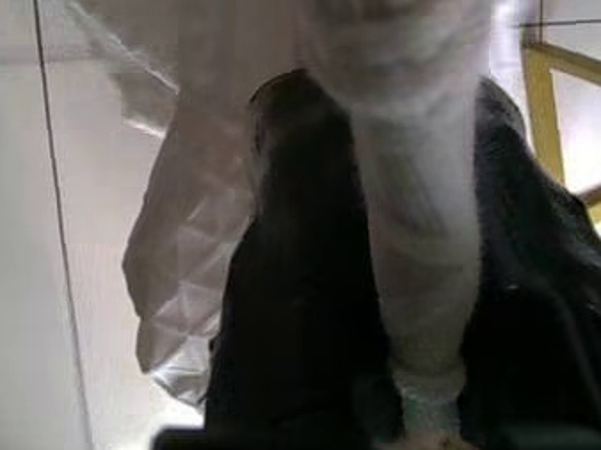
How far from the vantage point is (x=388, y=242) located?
69mm

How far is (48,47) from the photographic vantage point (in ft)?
2.015

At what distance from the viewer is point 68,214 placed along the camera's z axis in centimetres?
67.1

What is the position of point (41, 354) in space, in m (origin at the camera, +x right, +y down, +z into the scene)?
(-0.261, 0.129, 0.726)

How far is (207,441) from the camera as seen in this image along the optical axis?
66 mm

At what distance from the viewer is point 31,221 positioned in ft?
2.187

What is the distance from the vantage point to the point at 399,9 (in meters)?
0.082

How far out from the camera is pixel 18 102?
62.3 cm

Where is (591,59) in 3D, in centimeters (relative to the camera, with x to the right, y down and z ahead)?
(30.7, -17.5, 73.8)

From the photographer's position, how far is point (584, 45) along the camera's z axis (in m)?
0.750

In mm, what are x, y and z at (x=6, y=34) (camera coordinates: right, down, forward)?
(-257, -166, 599)

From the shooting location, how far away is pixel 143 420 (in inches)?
30.83
